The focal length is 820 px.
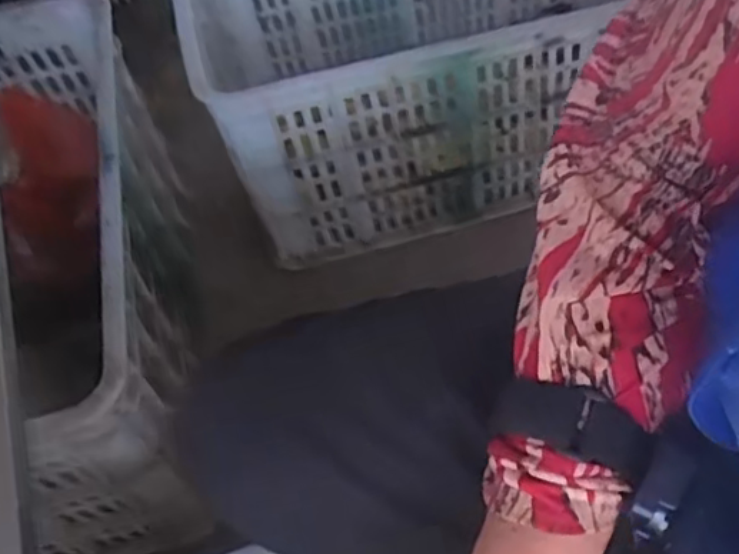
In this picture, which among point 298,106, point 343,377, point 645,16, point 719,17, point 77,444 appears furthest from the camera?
point 298,106

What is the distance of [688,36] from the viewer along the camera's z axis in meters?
0.261

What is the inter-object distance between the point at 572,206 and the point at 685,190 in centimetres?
4.4

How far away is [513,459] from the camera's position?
1.014 feet

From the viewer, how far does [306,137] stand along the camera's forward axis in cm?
86.9

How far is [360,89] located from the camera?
2.668ft

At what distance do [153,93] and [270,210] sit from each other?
41.6 centimetres

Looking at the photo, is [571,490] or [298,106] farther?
[298,106]

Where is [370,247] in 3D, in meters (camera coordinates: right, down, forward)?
(0.004, -0.037, 1.020)

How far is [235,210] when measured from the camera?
3.709 ft

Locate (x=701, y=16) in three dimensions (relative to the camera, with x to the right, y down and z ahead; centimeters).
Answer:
(10.7, -8.4, 25.3)

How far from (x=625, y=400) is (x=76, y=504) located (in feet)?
1.927

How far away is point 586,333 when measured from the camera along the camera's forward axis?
307 mm

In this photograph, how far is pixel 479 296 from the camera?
412mm

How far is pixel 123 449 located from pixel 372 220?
0.426 metres

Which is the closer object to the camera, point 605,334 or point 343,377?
point 605,334

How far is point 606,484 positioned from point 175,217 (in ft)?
2.651

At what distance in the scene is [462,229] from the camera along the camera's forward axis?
1.015 m

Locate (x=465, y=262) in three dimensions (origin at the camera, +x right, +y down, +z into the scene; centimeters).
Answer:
(12.3, -1.9, 103.6)

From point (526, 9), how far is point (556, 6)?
44 mm

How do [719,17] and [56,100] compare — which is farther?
[56,100]

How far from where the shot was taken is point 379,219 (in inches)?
39.43

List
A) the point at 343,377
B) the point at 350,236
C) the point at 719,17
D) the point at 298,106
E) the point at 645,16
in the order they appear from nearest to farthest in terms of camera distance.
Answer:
the point at 719,17 < the point at 645,16 < the point at 343,377 < the point at 298,106 < the point at 350,236
